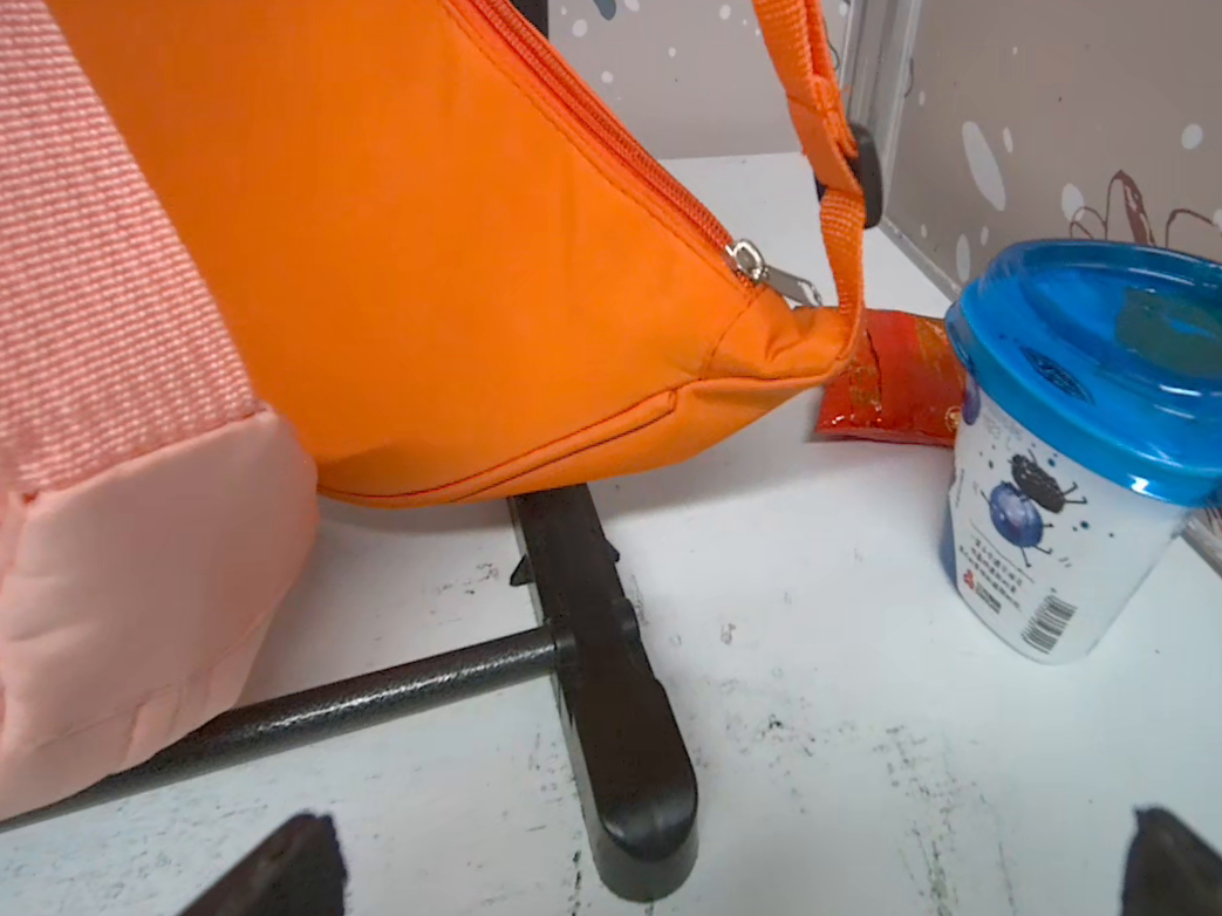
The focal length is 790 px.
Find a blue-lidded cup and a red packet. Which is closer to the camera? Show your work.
Blue-lidded cup: pixel (1130, 397), depth ≈ 20.8 cm
Red packet: pixel (895, 397), depth ≈ 34.5 cm
Comparison: 20.8 < 34.5
Closer: blue-lidded cup
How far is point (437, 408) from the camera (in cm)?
22.8
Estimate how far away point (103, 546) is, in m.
0.129
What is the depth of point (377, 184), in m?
0.221
